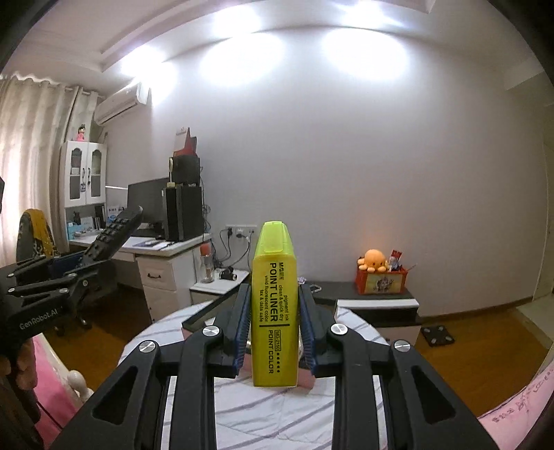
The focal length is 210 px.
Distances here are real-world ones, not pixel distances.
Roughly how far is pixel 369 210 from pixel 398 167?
39.6cm

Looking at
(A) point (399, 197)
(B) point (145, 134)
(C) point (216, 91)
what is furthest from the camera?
(B) point (145, 134)

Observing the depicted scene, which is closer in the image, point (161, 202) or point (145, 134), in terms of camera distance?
point (161, 202)

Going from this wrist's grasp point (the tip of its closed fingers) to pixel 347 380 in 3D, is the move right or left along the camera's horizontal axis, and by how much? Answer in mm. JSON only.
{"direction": "right", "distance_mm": 21}

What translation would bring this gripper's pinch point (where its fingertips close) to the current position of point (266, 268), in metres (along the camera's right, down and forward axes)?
(-0.004, -0.020, -0.018)

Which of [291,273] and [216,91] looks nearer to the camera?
[291,273]

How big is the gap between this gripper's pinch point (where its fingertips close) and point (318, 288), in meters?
1.329

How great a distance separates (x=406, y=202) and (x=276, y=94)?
124.2 cm

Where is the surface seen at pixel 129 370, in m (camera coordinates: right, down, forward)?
(-0.049, 0.045, 0.050)

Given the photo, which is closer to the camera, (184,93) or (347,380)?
(347,380)

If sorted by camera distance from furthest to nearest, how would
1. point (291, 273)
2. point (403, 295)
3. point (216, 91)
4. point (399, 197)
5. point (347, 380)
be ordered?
1. point (216, 91)
2. point (399, 197)
3. point (403, 295)
4. point (291, 273)
5. point (347, 380)

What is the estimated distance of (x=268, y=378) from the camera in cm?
8.7

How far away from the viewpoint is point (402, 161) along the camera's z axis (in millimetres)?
1250

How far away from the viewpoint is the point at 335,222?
1.436 m

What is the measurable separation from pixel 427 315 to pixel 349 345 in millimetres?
1947

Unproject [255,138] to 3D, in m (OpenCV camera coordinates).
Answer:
(-0.126, -0.716, 1.441)

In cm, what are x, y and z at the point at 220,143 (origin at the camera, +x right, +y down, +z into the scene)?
(-40.2, -72.1, 149.9)

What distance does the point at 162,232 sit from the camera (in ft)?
4.982

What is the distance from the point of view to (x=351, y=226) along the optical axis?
1.417 meters

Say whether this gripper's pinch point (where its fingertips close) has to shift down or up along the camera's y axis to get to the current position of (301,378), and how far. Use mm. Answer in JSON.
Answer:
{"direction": "down", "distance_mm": 193}

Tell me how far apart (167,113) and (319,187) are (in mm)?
1519

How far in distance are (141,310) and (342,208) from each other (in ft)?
6.548

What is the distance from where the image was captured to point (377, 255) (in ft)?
4.009

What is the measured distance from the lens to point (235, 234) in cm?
158.8

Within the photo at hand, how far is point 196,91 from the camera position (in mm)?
1455

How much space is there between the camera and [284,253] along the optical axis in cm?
11.6

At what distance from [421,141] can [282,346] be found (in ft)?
5.660
